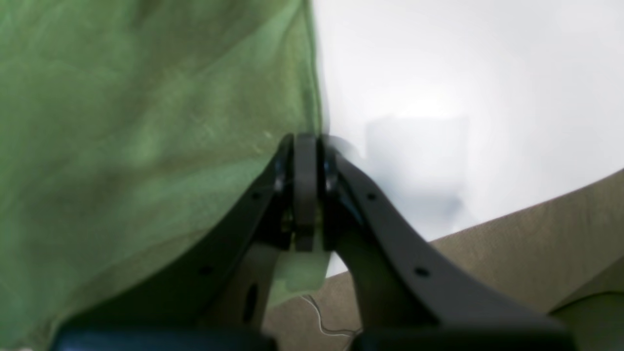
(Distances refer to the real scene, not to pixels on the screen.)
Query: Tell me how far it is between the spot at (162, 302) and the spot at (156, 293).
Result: Roughly 0.1 inches.
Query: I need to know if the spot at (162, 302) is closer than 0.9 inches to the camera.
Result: No.
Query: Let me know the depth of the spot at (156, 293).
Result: Roughly 2.1 inches.
